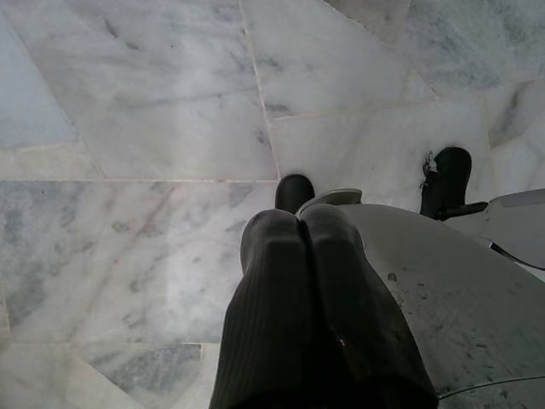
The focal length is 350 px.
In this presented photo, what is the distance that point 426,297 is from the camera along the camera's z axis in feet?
0.34

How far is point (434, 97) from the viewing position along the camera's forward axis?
0.59 m

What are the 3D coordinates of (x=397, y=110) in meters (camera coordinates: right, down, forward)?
(0.210, -0.160, 0.592)

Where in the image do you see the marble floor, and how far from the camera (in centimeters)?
(153, 112), 57.6 centimeters

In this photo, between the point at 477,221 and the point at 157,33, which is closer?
the point at 477,221

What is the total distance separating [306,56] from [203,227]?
13.47 inches

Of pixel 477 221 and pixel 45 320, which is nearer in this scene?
pixel 477 221

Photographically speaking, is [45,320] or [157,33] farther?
[45,320]

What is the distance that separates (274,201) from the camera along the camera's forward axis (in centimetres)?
61.4

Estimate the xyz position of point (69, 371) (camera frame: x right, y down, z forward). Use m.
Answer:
(-0.404, 0.330, 0.668)

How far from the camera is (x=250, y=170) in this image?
23.67 inches

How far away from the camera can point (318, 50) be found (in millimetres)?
566

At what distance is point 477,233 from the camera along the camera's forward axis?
419 mm

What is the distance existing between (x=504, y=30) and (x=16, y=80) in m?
0.81

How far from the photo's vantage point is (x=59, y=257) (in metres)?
0.63

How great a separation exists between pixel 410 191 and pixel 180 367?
0.55 metres

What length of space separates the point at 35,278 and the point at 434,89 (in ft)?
2.61

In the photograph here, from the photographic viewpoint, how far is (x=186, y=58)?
1.841 ft
